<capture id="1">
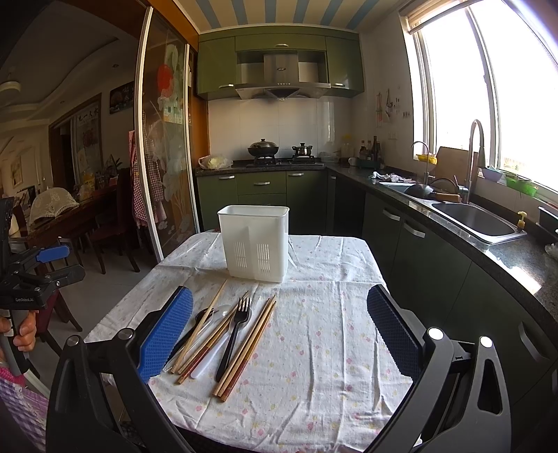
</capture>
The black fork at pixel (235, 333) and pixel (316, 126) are 2.47 metres apart.
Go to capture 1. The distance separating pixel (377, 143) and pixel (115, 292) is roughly 2.74 metres.
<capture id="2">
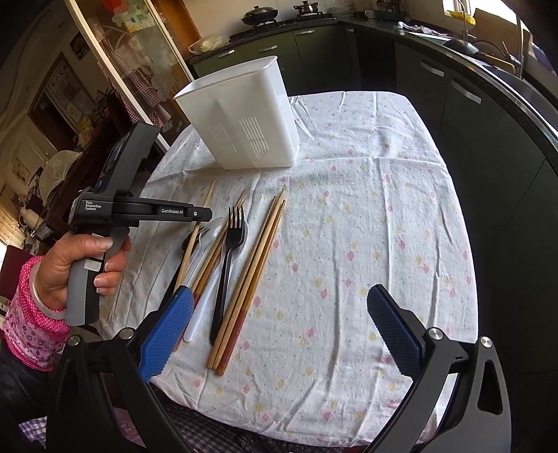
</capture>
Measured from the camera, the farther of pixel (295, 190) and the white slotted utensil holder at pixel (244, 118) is pixel (295, 190).
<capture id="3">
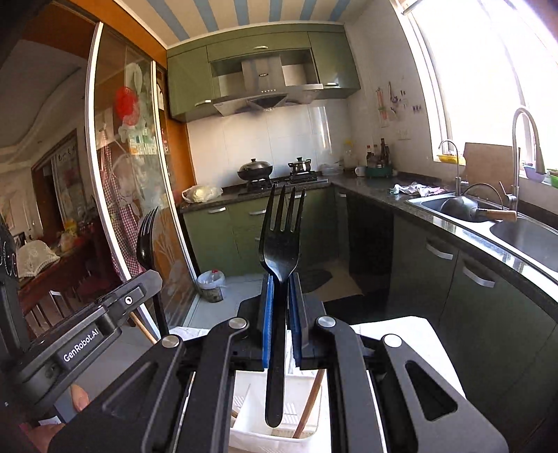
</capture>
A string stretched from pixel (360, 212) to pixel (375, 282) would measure 0.43 metres.
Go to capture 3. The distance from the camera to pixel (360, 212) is 1.21 metres.
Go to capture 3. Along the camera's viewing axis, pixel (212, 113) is 1.82 metres out.
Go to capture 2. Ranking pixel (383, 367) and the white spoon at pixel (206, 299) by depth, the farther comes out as the white spoon at pixel (206, 299).
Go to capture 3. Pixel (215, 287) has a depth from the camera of 1.65 metres.
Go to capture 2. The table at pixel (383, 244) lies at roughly 0.21 metres from the camera.
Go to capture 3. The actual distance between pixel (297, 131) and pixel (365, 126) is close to 0.70 metres.
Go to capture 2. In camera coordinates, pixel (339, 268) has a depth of 0.21 metres.
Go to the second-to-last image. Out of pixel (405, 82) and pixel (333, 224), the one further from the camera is pixel (405, 82).
